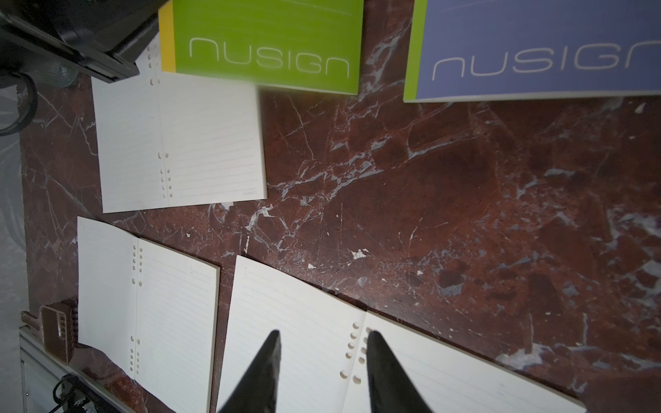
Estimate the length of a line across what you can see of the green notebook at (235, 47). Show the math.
Actual size ≈ 14.9 cm
Endpoints: (161, 47), (360, 47)
Size in the image = 360 − 161 = 199 px
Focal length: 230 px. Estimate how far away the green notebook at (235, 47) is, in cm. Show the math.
Distance = focal length × actual size ÷ size in the image = 230 × 14.9 ÷ 199 = 17.2 cm
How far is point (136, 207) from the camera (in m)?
0.33
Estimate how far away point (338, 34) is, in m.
0.18
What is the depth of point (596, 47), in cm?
13.4
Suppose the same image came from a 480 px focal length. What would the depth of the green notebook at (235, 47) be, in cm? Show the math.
Distance = focal length × actual size ÷ size in the image = 480 × 14.9 ÷ 199 = 35.9 cm
